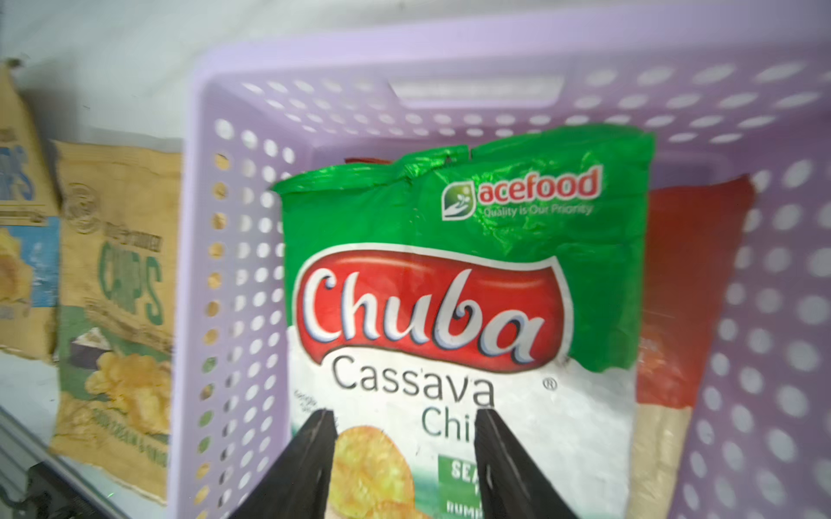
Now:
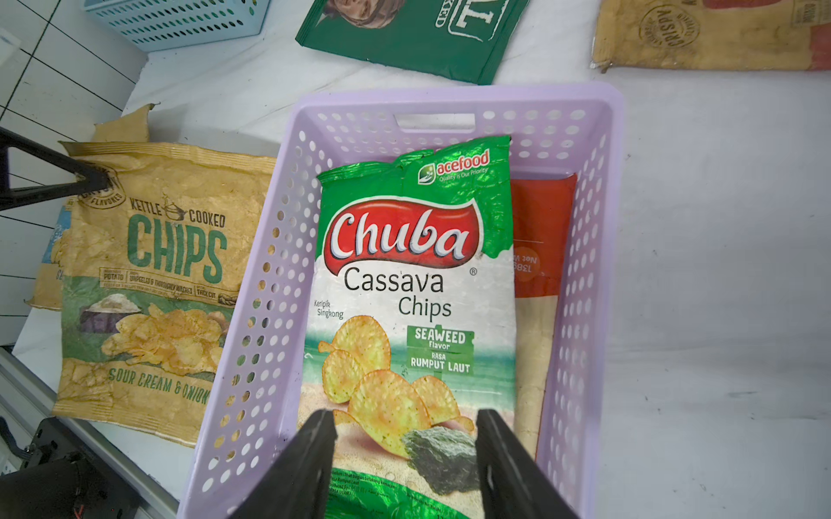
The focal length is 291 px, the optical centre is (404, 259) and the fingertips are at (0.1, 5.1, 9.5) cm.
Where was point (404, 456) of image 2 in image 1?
out of view
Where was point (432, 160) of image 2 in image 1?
[468, 174]
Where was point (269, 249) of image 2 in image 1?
[208, 309]
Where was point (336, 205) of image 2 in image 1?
[304, 246]
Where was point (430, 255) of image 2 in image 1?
[471, 353]
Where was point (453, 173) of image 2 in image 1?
[512, 205]
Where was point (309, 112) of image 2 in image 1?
[224, 83]
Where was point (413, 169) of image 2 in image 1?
[431, 188]
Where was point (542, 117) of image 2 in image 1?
[741, 79]
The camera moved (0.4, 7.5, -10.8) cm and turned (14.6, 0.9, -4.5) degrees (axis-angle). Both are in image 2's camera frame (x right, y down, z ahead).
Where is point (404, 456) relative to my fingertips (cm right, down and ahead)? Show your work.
In image 1: out of view, so can't triangulate
Estimated depth ≈ 22.1 cm
Right of the camera ≈ 0.0 cm
Down from the camera ≈ 14.0 cm
Offset = (right, down, depth) - fingertips = (0.0, 14.0, 22.1) - (0.1, 5.1, 9.5) = (-0.1, 8.9, 12.6) cm
Between the fingers? no
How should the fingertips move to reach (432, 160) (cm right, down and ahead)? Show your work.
In image 1: (468, 174)
Lens distortion: small
Corrected for the turn = (468, 174) rotated by (-14.6, -0.9, 4.5) degrees = (464, 255)
Parallax in y = 255 - 160 = 95 px
Pixels from centre = 255 - 259 = -4 px
Depth = (focal length × move down - pixels from centre × move ahead) / parallax = (291 × 7.5 - (-4) × (-10.8)) / 95 = (2182.5 - 43.2) / 95 = 2139.3 / 95 = 22.5 cm
Right of the camera ≈ 2.1 cm
Down from the camera ≈ -7.1 cm
Offset = (right, down, depth) - fingertips = (2.1, -7.1, 22.5) - (0.1, 5.1, 9.5) = (2.0, -12.2, 13.0) cm
Between the fingers? no
